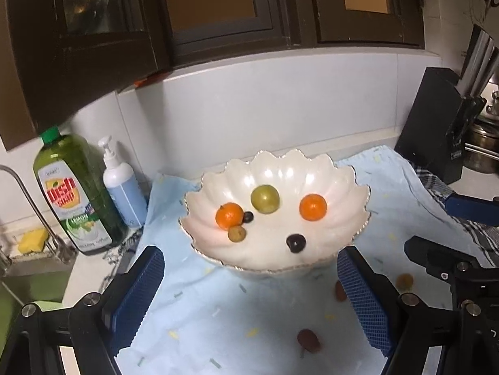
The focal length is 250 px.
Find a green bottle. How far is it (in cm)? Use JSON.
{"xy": [67, 170], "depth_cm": 31.5}
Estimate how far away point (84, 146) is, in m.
0.353
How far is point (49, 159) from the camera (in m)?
0.297
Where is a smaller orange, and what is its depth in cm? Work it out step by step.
Location: (313, 206)
Opposite edges: (299, 207), (327, 207)
Size in pixels = 327 - 299 = 28 px
Actual size ≈ 4.5 cm
Distance = focal length · actual size / size in pixels = 250 · 4.5 / 28 = 40.2 cm
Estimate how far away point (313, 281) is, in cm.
30.5
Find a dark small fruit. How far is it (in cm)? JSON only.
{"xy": [308, 340], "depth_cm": 23.3}
